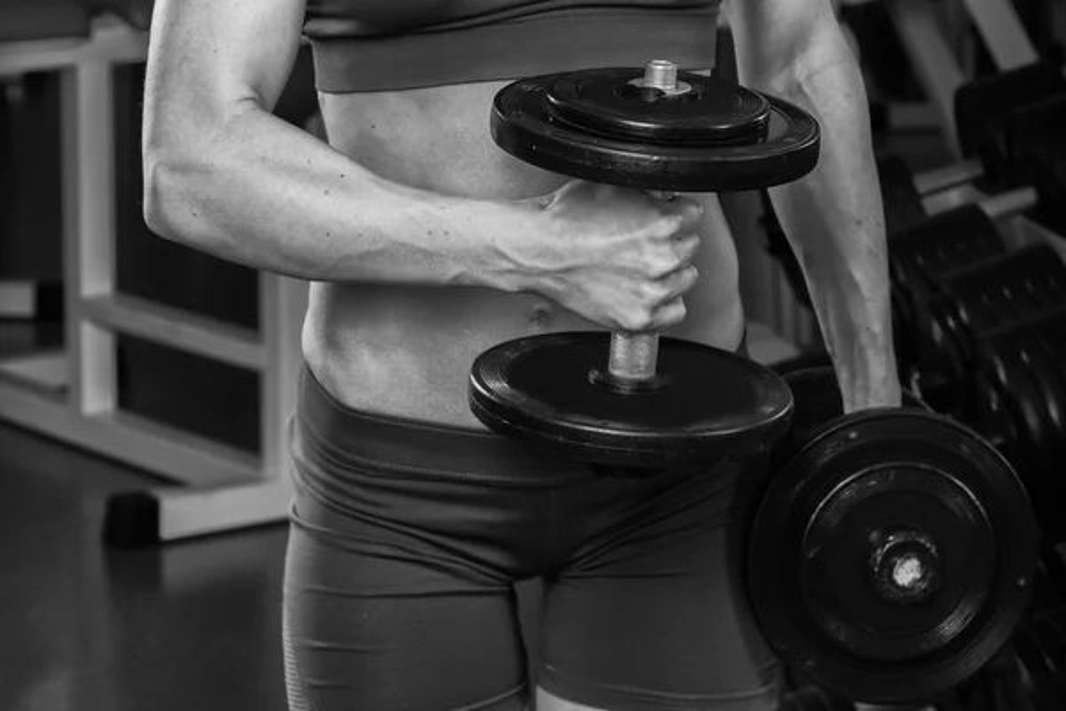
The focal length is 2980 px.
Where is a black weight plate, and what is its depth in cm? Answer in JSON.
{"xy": [654, 159], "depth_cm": 181.6}
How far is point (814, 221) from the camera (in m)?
2.23
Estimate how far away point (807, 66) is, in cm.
219.1
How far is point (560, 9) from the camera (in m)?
2.00
